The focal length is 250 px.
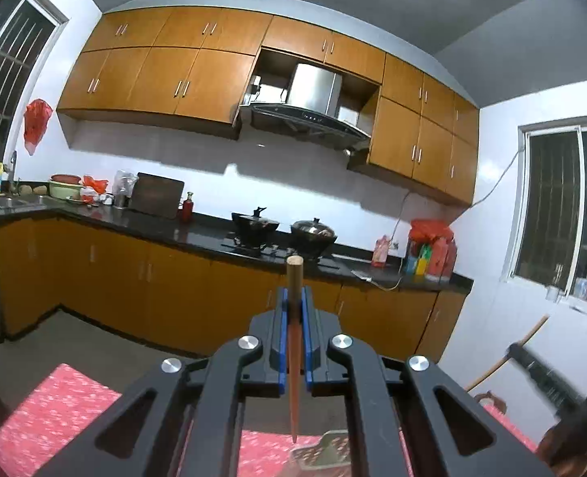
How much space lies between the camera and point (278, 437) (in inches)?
15.13

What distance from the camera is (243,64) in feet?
4.31

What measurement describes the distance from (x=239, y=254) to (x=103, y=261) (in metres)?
0.86

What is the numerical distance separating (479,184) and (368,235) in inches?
44.67

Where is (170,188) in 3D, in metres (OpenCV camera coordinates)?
(-0.921, -0.371, 1.673)

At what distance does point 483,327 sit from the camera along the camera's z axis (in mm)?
1384

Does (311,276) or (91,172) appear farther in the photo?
(91,172)

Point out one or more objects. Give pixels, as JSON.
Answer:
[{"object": "wooden chopstick", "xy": [294, 358]}, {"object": "black countertop", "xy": [198, 236]}]

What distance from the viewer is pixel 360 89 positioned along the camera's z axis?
162.8cm

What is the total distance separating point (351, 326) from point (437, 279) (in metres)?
0.87

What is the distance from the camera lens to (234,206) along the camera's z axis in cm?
180.8

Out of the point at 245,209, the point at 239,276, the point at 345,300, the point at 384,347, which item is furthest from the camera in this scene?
the point at 245,209

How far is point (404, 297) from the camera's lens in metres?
1.52

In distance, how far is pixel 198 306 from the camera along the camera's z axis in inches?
51.62

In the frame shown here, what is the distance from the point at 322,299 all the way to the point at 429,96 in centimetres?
176.8

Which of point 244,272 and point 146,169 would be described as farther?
point 146,169

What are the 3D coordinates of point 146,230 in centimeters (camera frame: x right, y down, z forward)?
(-83.8, -4.0, 124.8)

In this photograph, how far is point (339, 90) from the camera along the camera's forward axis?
4.924 ft
